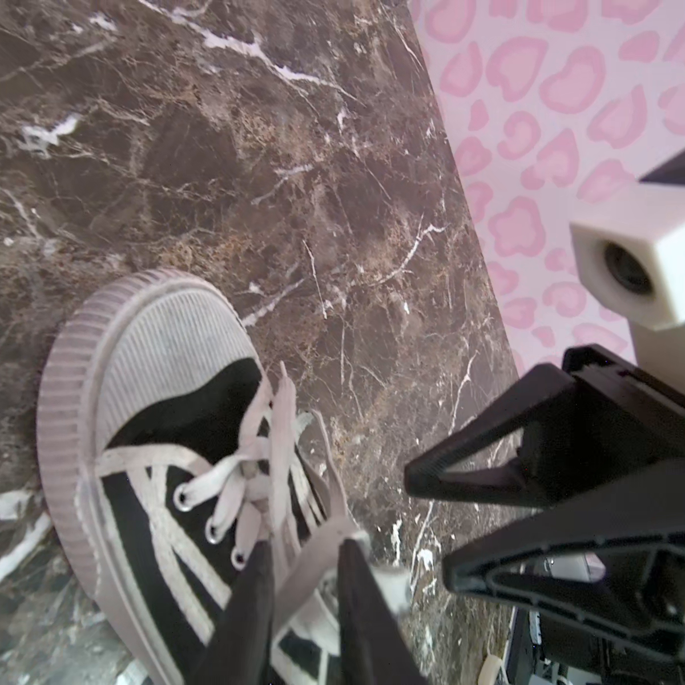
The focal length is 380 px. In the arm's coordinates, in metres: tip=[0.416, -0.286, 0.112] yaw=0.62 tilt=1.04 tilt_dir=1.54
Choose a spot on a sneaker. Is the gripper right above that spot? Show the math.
Sneaker: pixel (176, 474)
Spot straight below the gripper: (178, 538)
Offset right in the picture ≈ 0.000 m
Offset up in the picture ≈ 0.020 m
Picture right, in the arm's axes = (cos(yaw), sin(yaw)) = (cos(0.62), sin(0.62)) = (0.814, 0.581)
Picture up, in the arm's axes = (-sin(yaw), cos(yaw)) = (-0.581, 0.814)
Move = offset right × picture right + offset up × picture up = 0.000 × (0.814, 0.581) + 0.020 × (-0.581, 0.814) = (-0.012, 0.016) m
Goal = tip + move = (0.416, -0.286) + (-0.012, 0.016) = (0.404, -0.270) m
Distance to move = √((-0.012)² + 0.016²) = 0.02000 m
Lined up (within 0.02 m)? 0.02000 ≥ 0.02, so no
